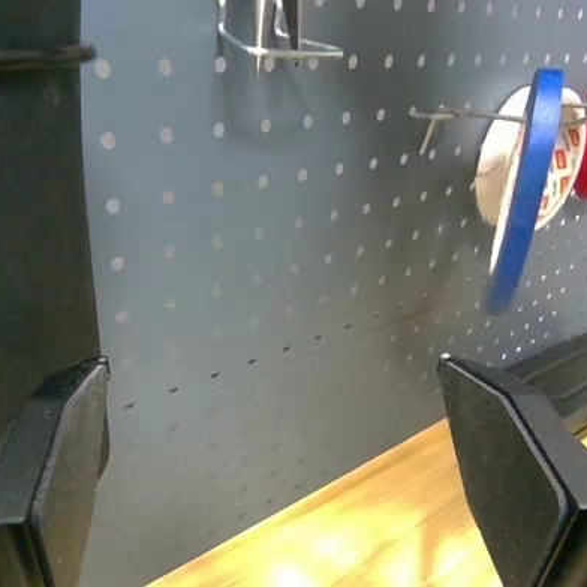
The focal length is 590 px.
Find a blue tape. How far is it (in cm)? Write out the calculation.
Location: (500, 288)
Endpoints: (495, 313), (552, 70)
Size in pixels = √((552 − 495)² + (313 − 70)²) = 250 px
Actual size ≈ 12.0 cm
Distance from the camera = focal length × actual size / size in pixels = 590 × 12.0 / 250 = 28.3 cm
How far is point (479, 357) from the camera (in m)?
0.50
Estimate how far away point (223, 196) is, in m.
0.26
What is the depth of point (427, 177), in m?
0.35
